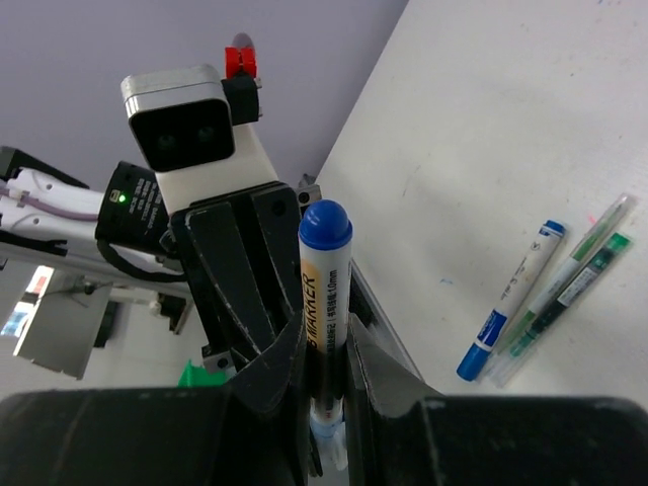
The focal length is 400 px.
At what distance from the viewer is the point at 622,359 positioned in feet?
0.80

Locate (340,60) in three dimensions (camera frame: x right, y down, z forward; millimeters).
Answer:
(15, -323, 677)

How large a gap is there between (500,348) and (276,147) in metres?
0.55

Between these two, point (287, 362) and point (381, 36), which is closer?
point (287, 362)

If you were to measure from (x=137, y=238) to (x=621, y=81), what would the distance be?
0.36 meters

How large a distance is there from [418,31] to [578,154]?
0.35 metres

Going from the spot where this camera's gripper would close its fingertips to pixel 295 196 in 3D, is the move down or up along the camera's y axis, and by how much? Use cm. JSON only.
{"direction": "up", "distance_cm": 4.3}

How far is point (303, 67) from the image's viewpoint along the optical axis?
0.67m

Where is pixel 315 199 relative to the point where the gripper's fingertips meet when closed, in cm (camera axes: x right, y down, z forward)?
(-0.8, -4.4, 6.5)

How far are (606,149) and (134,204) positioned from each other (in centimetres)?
32.6

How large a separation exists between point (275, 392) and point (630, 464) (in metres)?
0.05

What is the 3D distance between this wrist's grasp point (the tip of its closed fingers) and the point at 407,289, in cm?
29.5

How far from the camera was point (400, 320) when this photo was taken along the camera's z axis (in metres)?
0.43

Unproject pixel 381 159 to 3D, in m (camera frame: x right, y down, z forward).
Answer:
(0.068, -0.124, 0.551)

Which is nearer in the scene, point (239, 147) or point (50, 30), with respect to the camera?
point (239, 147)

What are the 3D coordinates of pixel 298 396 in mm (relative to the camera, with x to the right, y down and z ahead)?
(-6, 26, 70)

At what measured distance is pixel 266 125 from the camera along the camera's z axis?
0.70 metres

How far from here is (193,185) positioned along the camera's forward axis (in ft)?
0.65

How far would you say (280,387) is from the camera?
0.246 feet

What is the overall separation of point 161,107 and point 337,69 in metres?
0.58

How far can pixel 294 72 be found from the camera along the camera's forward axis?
26.25 inches

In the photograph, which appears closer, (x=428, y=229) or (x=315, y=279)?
(x=315, y=279)

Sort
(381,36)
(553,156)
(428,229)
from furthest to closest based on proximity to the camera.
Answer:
(381,36) → (428,229) → (553,156)

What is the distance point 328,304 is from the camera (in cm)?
9.2

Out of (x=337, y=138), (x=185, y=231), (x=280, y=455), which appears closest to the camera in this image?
(x=280, y=455)

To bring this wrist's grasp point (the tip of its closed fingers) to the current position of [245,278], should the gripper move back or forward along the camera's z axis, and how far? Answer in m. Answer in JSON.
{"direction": "forward", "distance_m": 0.032}

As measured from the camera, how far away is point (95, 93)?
601 mm
